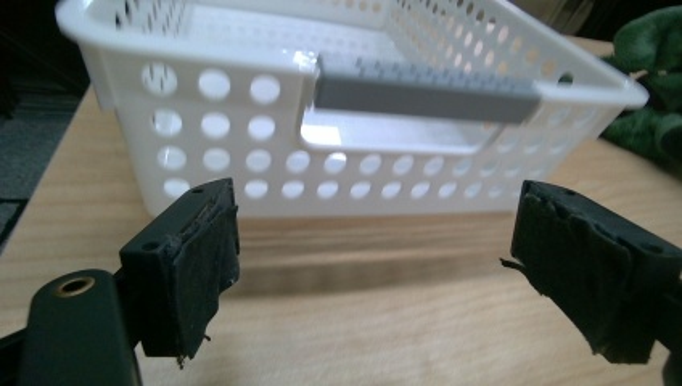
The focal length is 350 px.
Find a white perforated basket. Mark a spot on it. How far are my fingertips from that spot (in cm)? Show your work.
Where the fingertips would meet: at (370, 216), depth ≈ 11.4 cm
White perforated basket: at (205, 69), depth ≈ 10.1 cm
Forward = object depth - fingertip depth = 10.1 - 11.4 = -1.3 cm
Right of the fingertips ≈ -4.9 cm
Down from the fingertips ≈ -4.3 cm
Distance = √(forward² + right² + down²) = √((-1.3)² + (-4.9)² + (-4.3)²) = 6.6 cm
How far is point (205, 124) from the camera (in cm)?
11.8
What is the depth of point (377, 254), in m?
0.159
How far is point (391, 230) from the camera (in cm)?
17.1
